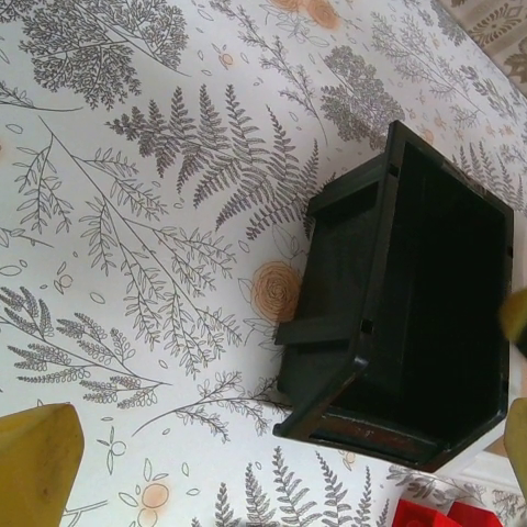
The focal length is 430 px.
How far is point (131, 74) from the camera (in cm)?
24.6
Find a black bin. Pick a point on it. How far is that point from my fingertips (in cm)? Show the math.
Where the fingertips would meet: pixel (292, 420), depth ≈ 9.4 cm
Black bin: pixel (394, 373), depth ≈ 30.6 cm
Forward = object depth - fingertip depth = 30.6 - 9.4 = 21.2 cm
Right of the fingertips ≈ 7.7 cm
Down from the fingertips ≈ 4.4 cm
Distance = √(forward² + right² + down²) = √(21.2² + 7.7² + 4.4²) = 23.0 cm
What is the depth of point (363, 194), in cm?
24.5
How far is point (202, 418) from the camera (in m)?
0.228
